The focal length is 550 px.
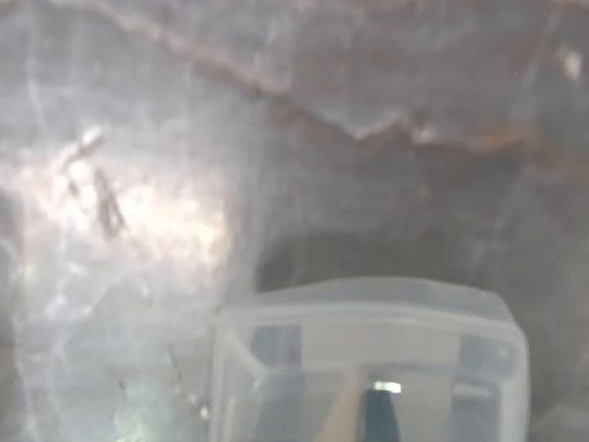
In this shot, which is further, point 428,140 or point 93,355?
point 93,355

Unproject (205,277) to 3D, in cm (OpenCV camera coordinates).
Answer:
(-1.3, 0.8, 8.4)

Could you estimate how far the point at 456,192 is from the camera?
7.2 cm

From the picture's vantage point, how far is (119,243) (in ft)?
0.276

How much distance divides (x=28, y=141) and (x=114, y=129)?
1.3 centimetres

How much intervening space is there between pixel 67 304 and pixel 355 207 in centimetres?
4.8

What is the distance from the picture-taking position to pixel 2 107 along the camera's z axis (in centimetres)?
7.8

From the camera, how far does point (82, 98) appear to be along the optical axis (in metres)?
0.075

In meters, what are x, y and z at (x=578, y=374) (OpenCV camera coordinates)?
(0.044, 0.022, 0.081)

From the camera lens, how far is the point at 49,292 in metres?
0.090

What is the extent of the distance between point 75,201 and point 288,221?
31 mm

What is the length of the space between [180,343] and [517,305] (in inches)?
2.07

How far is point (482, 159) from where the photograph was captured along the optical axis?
6.9 centimetres

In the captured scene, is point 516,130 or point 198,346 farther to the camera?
point 198,346

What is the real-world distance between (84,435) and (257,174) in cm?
5.9

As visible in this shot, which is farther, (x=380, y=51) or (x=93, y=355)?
(x=93, y=355)

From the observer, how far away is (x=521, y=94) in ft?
0.214

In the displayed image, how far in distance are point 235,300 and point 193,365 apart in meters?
0.014

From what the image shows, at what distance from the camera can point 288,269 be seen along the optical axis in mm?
81

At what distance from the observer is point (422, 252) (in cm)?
7.7

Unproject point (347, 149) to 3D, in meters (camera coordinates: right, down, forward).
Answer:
(0.007, -0.009, 0.072)
